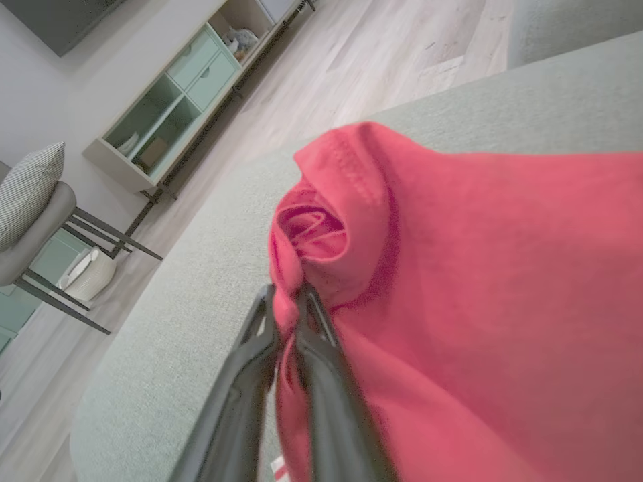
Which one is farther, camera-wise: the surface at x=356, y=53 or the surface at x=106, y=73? surface at x=106, y=73
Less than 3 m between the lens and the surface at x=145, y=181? Yes.
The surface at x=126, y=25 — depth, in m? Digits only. 2.0
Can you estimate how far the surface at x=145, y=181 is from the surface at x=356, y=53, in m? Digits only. 1.3
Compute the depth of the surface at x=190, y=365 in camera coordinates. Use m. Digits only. 0.3
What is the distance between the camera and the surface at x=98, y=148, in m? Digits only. 1.7
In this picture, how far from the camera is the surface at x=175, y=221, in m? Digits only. 1.7
